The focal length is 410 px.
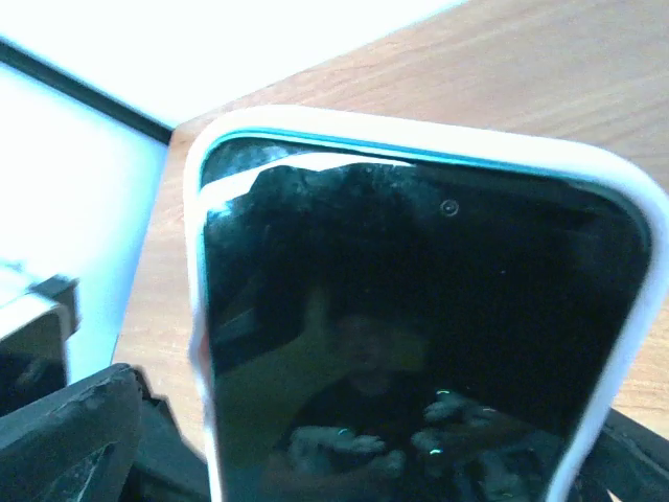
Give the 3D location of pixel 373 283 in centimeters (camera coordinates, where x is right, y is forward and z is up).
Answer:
(0.6, 6.7, -0.6)

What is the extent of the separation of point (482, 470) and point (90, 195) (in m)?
0.818

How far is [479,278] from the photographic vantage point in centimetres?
6.4

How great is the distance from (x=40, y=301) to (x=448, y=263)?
11.8 cm

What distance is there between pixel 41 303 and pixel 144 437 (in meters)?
0.060

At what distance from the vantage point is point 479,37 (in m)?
0.391

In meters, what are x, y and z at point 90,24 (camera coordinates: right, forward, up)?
(-0.334, 0.554, 0.307)

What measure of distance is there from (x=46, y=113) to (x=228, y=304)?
80.5 cm

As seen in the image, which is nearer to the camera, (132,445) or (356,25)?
(132,445)

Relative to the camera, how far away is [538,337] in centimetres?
6.5

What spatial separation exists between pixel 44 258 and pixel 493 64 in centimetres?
72.2

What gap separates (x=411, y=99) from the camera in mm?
424

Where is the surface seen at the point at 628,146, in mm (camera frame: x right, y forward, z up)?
(208, 285, 72)

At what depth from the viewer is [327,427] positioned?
0.077 meters

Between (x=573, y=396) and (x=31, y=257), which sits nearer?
(x=573, y=396)

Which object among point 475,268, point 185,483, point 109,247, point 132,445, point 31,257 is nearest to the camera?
point 475,268

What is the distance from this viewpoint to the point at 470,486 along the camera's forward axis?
76 millimetres

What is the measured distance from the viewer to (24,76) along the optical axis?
66.0cm

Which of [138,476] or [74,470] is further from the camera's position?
[138,476]

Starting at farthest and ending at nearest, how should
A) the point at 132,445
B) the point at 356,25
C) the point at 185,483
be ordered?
1. the point at 356,25
2. the point at 185,483
3. the point at 132,445

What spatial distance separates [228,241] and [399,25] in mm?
478

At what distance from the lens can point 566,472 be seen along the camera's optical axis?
0.071 meters

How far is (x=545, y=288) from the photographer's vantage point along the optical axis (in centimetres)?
6.2
